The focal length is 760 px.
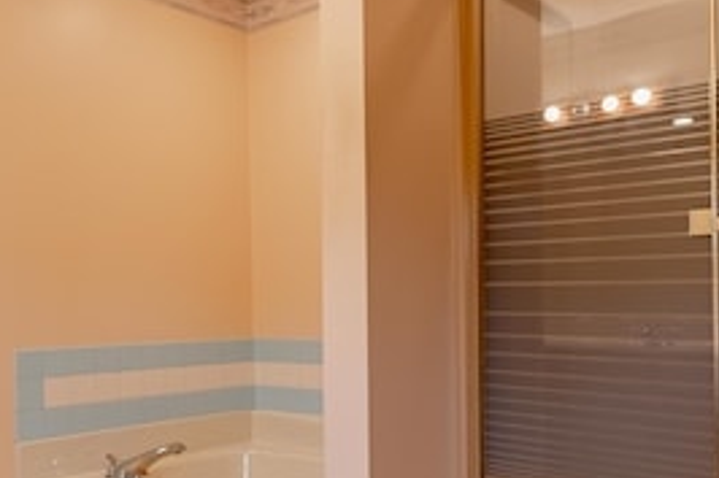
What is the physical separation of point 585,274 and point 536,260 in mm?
113

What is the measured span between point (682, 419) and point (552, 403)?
27 centimetres

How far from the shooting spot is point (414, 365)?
1.70 metres

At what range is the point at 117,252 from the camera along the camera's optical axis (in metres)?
2.76

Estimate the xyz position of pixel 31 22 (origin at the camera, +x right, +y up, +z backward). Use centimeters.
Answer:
(-112, 72, -254)

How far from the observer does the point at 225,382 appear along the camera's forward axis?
10.2 feet

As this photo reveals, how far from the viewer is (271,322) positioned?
3179 mm

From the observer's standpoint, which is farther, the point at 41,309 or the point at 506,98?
the point at 41,309

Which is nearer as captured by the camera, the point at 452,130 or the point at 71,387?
the point at 452,130

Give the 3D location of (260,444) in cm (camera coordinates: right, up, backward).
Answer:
(-42, -86, -306)

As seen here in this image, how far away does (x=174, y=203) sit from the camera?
9.74 ft

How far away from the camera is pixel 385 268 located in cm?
162

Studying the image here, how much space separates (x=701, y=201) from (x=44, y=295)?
79.0 inches

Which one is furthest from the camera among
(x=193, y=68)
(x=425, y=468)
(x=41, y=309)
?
(x=193, y=68)

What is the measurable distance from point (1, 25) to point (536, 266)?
187 cm

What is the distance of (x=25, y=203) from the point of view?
8.16ft

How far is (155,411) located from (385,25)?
5.93 ft

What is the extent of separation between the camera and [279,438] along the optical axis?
3.08 m

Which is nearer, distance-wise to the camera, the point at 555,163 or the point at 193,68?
the point at 555,163

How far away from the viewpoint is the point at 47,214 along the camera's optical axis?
8.36 ft

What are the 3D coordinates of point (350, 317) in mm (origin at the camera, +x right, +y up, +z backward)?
(-26, -168, -1585)

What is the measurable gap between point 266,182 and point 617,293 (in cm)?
180

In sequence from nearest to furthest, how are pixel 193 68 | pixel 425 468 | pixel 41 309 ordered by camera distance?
pixel 425 468, pixel 41 309, pixel 193 68
